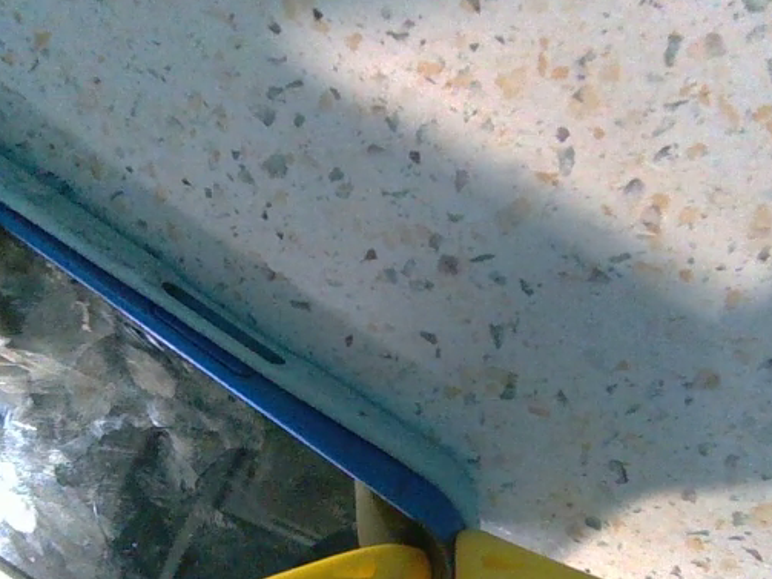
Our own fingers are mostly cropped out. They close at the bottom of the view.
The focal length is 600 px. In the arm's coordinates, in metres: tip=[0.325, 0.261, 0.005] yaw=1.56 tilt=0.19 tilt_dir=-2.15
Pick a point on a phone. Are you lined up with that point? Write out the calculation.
Phone: pixel (149, 456)
Where the gripper would land: (425, 562)
Gap right in the image ≈ -0.052 m
Gap up in the image ≈ 0.008 m
Image right, in the arm's axes = (cos(yaw), sin(yaw)) = (cos(1.56), sin(1.56)) = (0.011, 1.000)
Image up, in the arm's axes = (-sin(yaw), cos(yaw)) = (-1.000, 0.011)
Move = gap right × image right + gap up × image up = -0.052 × (0.011, 1.000) + 0.008 × (-1.000, 0.011) = (-0.009, -0.052) m
Target = tip + move = (0.325, 0.261) + (-0.009, -0.052) = (0.316, 0.209) m
Distance to move = √((-0.009)² + (-0.052)²) = 0.053 m
Lined up (within 0.02 m)? 0.053 ≥ 0.02, so no
